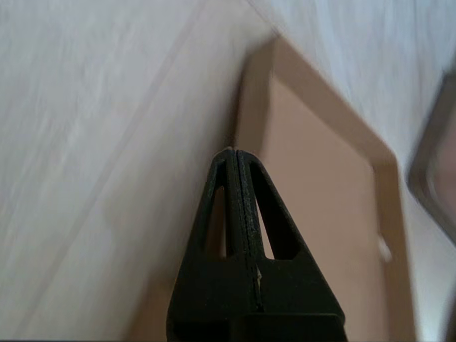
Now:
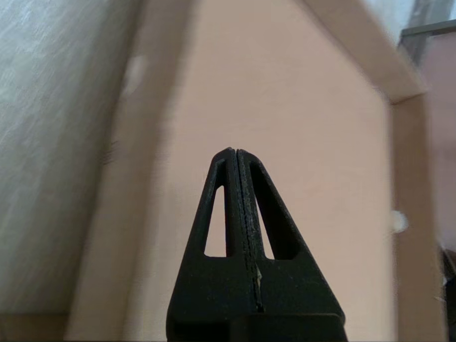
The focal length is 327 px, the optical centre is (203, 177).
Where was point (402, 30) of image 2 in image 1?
[445, 77]
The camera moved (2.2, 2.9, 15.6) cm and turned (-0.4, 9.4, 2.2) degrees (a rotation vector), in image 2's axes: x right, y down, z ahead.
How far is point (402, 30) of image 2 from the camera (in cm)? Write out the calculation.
Match in image 1: (445, 77)
Lens distortion: too large to triangulate
Estimated depth ≈ 54.2 cm
